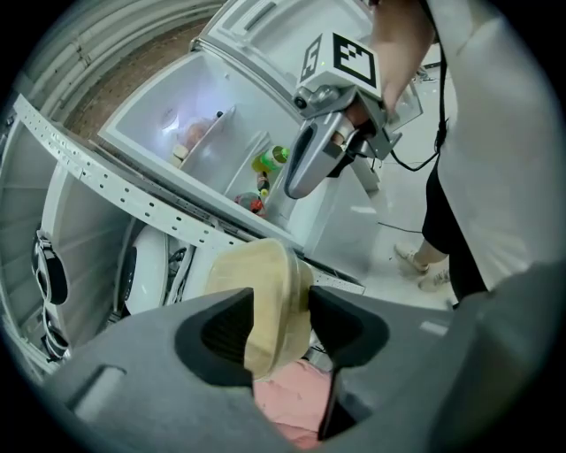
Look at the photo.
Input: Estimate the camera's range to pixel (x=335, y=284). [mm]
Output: Approx. 599 mm.
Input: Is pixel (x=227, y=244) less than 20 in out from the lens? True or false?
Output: True.
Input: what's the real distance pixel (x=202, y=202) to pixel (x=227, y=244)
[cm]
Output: Approx. 18.4 cm.
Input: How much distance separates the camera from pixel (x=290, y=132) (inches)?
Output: Approx. 21.2 in.
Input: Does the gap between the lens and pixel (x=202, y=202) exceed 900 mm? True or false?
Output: False.
